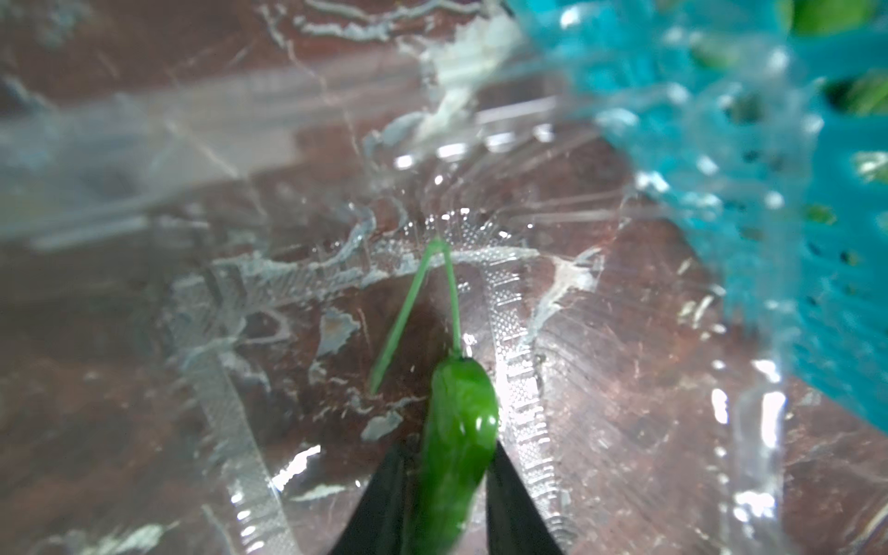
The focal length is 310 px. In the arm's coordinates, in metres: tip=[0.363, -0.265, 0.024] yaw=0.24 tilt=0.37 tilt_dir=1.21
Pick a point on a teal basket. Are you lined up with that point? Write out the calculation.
Teal basket: pixel (618, 54)
Going straight down, the gripper lands at: (443, 451)
Offset right in the picture ≈ 0.052 m
Offset up in the picture ≈ 0.109 m
Picture right, in the arm's axes = (cos(yaw), sin(yaw)) = (cos(0.24), sin(0.24)) = (0.971, 0.238)
Picture up, in the arm's axes = (-sin(yaw), cos(yaw)) = (-0.238, 0.971)
Move = offset right × picture right + offset up × picture up = 0.052 × (0.971, 0.238) + 0.109 × (-0.238, 0.971) = (0.025, 0.118) m
Target = tip + move = (0.363, -0.265) + (0.025, 0.118) = (0.388, -0.147) m
Distance to move = √(0.025² + 0.118²) = 0.121 m
Lined up (within 0.02 m)? 0.121 ≥ 0.02, so no
